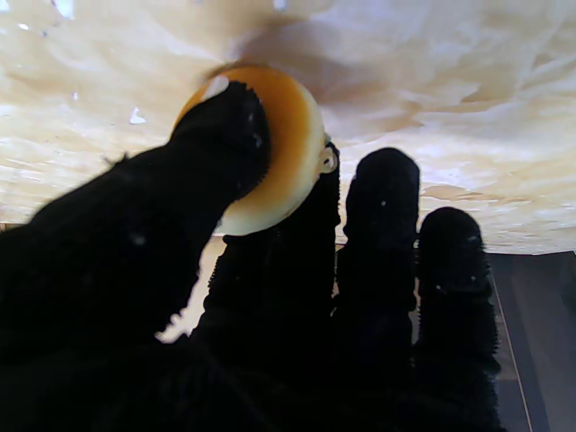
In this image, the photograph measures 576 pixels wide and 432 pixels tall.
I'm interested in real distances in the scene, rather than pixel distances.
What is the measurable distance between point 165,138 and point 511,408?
54.7 cm

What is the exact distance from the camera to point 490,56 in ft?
0.30

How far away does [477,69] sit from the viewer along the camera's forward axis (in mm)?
96

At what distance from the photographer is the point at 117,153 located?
6.58 inches

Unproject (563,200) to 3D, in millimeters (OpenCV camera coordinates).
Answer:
(172, -10, 209)

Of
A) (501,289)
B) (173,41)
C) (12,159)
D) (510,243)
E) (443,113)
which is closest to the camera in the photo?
(173,41)

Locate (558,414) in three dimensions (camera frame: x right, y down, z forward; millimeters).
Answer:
(383, 281, 464)

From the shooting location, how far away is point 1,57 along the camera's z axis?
97 mm

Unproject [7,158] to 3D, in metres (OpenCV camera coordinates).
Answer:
(-0.161, -0.033, 0.182)

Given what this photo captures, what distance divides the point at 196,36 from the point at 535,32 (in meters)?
0.09

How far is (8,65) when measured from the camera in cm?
10.0

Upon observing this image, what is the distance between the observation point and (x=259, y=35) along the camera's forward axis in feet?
0.28

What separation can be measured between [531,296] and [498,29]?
0.56m

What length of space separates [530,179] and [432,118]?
9.5 cm

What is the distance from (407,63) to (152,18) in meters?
0.07

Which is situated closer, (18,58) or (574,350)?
(18,58)

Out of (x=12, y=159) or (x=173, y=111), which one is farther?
(x=12, y=159)

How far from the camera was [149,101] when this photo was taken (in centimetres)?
11.8

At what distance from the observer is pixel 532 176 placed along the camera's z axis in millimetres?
174

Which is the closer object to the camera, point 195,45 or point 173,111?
point 195,45

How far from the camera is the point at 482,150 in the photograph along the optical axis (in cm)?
14.7

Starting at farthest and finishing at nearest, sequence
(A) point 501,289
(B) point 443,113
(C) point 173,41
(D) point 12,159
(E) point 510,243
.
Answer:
(A) point 501,289, (E) point 510,243, (D) point 12,159, (B) point 443,113, (C) point 173,41

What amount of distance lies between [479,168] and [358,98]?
0.305ft
